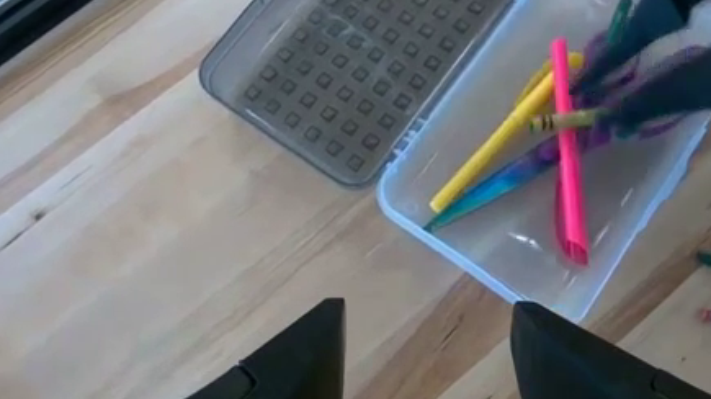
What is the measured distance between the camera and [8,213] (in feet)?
1.173

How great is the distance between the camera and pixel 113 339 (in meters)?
0.325

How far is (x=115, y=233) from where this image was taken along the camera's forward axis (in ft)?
1.133

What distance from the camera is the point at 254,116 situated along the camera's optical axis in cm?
35.6

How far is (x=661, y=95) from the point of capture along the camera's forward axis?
257 millimetres

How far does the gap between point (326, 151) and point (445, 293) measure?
0.117m

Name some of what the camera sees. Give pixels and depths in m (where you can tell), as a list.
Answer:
- yellow stick [492,144]: 0.316 m
- pink pen [567,167]: 0.308 m
- box [411,206]

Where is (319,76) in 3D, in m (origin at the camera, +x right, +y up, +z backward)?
(-0.023, 0.081, -0.358)

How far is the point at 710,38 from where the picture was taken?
0.325 metres

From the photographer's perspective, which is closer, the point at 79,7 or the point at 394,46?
the point at 394,46

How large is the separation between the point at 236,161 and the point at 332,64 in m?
0.090

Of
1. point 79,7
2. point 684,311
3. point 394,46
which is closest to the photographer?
point 684,311

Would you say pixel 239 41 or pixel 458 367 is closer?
pixel 458 367

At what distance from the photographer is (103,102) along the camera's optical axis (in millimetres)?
375

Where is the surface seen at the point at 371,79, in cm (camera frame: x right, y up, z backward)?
(1.1, 7.8, -35.4)

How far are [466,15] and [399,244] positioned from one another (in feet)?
0.534

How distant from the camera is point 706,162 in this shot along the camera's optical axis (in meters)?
0.316

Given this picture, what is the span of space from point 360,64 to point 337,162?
0.228 ft
